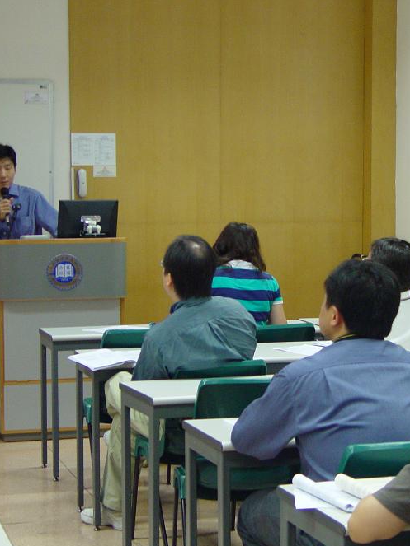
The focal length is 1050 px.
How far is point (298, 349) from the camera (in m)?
4.80
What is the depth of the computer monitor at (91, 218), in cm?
648.0
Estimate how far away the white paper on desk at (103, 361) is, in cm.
444.1
